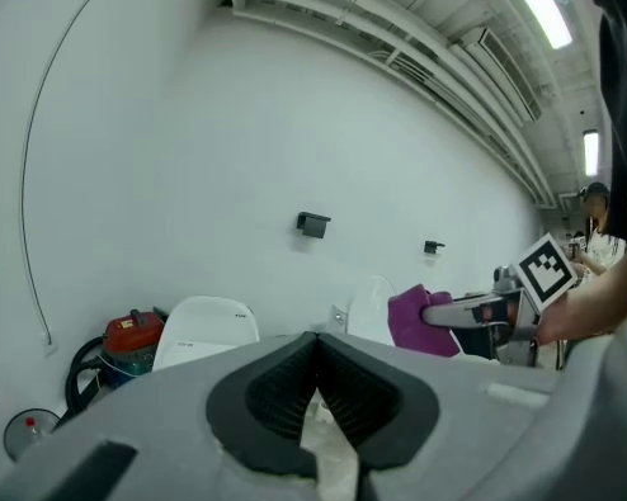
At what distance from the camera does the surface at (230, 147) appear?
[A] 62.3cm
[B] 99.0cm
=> B
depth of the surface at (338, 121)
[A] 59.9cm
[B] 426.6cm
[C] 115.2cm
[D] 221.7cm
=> C
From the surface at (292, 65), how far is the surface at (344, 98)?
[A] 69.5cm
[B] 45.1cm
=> B
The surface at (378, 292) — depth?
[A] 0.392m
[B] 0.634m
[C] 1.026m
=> C
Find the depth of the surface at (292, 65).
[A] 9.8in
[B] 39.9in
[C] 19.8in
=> B
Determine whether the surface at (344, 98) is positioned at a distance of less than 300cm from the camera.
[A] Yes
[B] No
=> A
